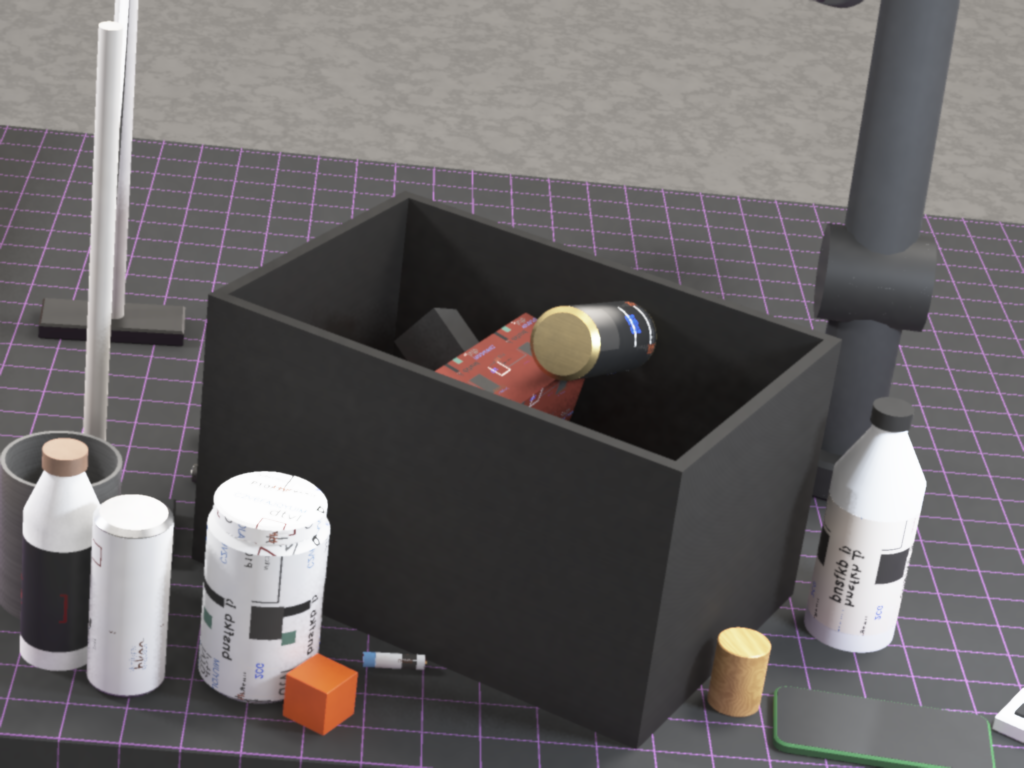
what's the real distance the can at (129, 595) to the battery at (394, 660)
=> The distance of the can at (129, 595) from the battery at (394, 660) is about 0.7 ft.
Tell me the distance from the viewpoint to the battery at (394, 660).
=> The camera's distance to the battery at (394, 660) comes out to 5.8 ft.
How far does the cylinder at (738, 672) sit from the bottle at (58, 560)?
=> The actual distance between the bottle at (58, 560) and the cylinder at (738, 672) is close to 1.6 ft.
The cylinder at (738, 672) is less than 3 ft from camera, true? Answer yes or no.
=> No
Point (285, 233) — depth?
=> From the lens, point (285, 233) is about 7.9 ft away.
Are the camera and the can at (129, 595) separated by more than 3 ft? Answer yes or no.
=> Yes
